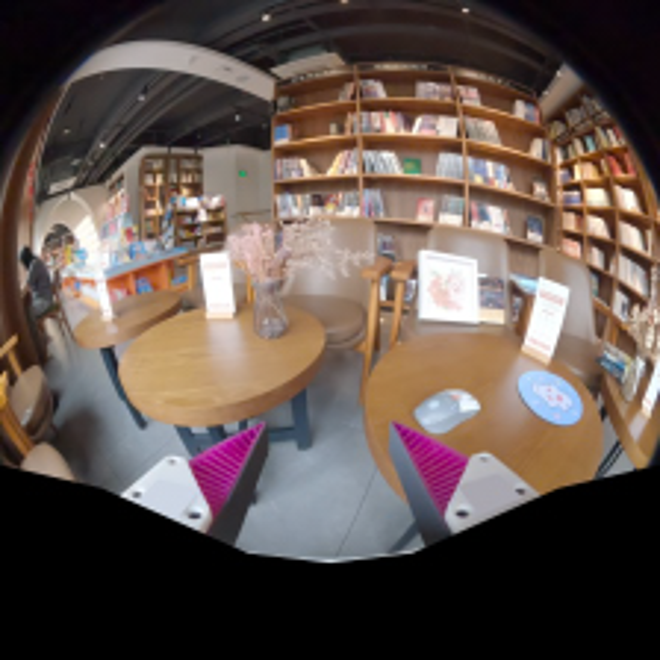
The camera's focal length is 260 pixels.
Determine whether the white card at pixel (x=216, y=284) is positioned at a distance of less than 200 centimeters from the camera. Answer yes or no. Yes
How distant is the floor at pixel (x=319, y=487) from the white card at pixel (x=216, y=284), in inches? 29.0 inches
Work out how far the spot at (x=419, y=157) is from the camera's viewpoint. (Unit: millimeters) 1802 millimeters
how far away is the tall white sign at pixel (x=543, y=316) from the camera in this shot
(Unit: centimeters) 50.9 centimeters
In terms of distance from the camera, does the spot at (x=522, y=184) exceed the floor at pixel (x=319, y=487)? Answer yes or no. Yes
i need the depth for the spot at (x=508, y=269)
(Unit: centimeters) 100.4 centimeters
